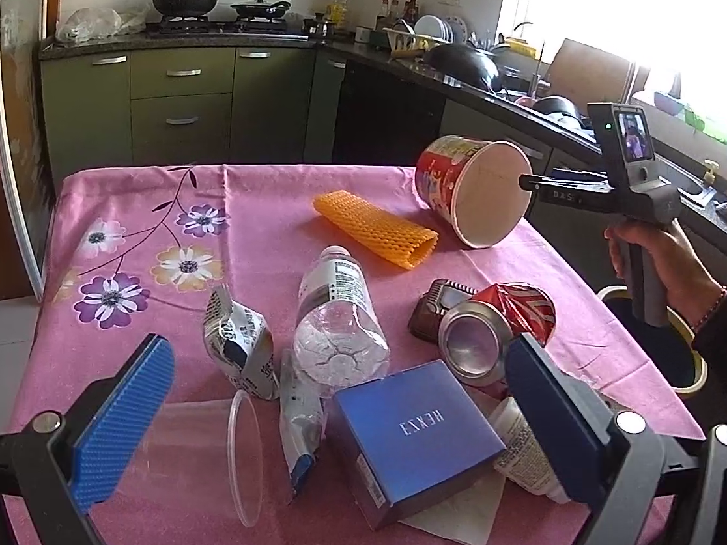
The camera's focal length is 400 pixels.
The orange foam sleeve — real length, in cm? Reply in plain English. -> I make the orange foam sleeve about 14.8 cm.
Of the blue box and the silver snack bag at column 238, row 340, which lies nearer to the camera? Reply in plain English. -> The blue box is the nearer one.
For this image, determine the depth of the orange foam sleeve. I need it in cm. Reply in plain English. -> It's roughly 41.4 cm from the lens.
